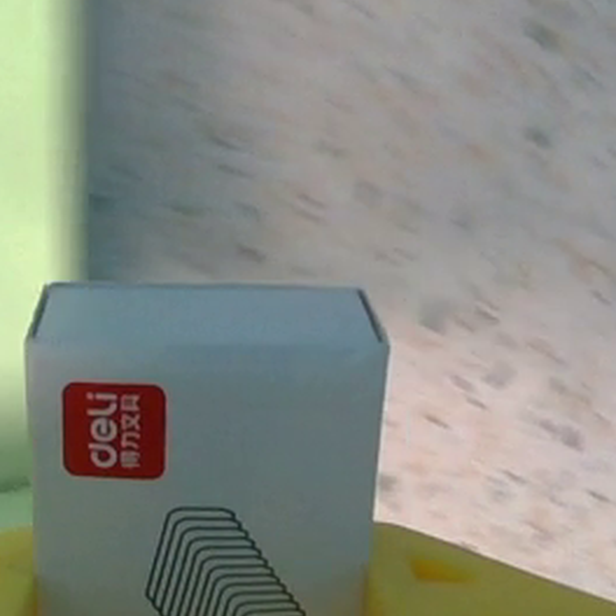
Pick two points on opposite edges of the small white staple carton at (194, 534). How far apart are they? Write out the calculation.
Real size ≈ 2.8 cm
Endpoints: (36, 534), (372, 534)
Size in pixels = 372 - 36 = 336 px
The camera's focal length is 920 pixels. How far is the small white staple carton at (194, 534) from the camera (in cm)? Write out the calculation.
Depth = focal length · real size / size in pixels = 920 · 2.8 / 336 = 7.7 cm
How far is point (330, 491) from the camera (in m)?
0.076
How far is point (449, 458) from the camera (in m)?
0.165
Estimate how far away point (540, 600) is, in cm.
7.3
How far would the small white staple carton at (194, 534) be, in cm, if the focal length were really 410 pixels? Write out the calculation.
Depth = focal length · real size / size in pixels = 410 · 2.8 / 336 = 3.4 cm
